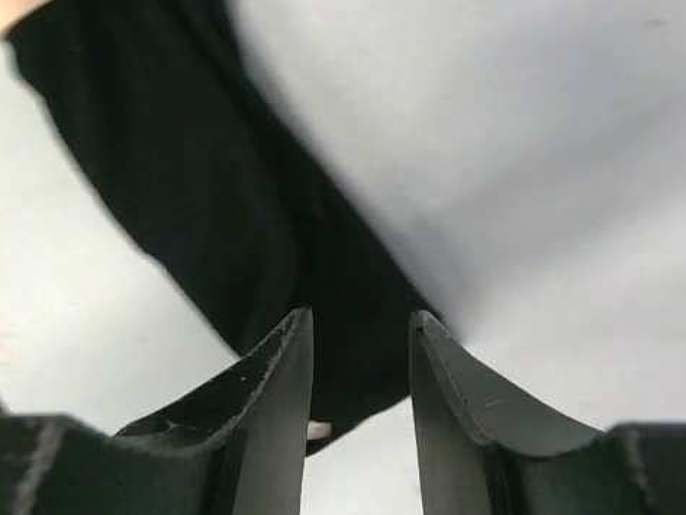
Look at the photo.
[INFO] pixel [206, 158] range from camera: 214 millimetres.
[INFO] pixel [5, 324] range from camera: 262 millimetres.
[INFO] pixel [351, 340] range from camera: 222 millimetres.
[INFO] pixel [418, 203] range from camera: 221 millimetres.
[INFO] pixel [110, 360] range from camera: 260 millimetres.
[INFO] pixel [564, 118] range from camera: 205 millimetres.
